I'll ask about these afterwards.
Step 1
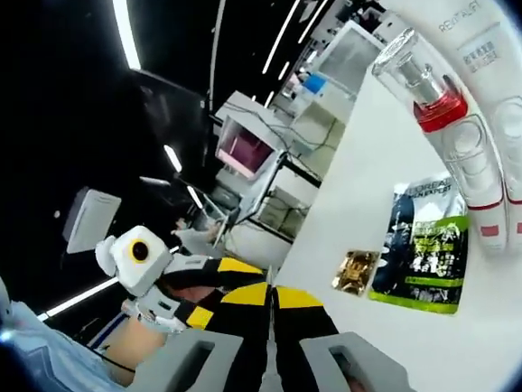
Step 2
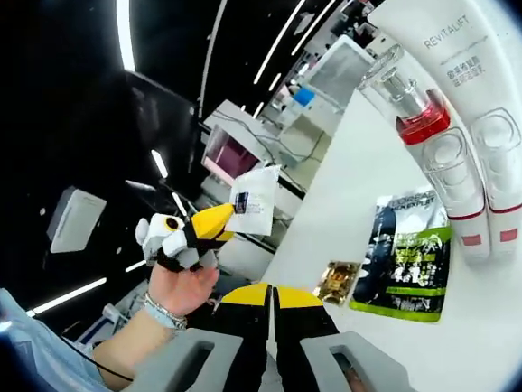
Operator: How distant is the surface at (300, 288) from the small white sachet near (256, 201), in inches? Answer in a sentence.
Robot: It comes to 8.0 in.
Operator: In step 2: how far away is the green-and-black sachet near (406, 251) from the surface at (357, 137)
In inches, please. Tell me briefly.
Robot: Around 14.6 in, point to point.
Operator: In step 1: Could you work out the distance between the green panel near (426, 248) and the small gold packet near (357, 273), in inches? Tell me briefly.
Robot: Roughly 4.1 in.
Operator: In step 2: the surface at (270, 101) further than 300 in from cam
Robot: No
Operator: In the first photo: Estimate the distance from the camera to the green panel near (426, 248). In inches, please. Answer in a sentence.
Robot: It's about 5.3 in away.
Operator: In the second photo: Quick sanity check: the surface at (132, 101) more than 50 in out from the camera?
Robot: No
